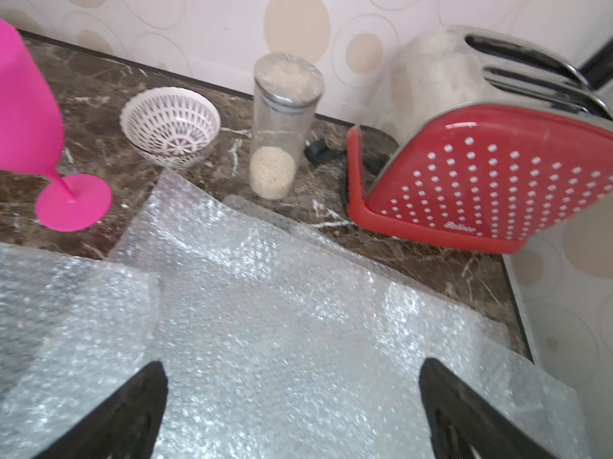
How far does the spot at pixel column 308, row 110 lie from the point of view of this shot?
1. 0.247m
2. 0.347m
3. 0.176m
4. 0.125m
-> 1
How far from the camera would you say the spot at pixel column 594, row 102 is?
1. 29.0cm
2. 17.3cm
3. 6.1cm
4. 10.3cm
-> 1
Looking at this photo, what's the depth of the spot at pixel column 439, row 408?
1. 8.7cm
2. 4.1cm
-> 1
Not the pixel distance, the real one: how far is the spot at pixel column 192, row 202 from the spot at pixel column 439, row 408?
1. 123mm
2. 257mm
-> 2
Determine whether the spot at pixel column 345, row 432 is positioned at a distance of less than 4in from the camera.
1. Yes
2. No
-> 2
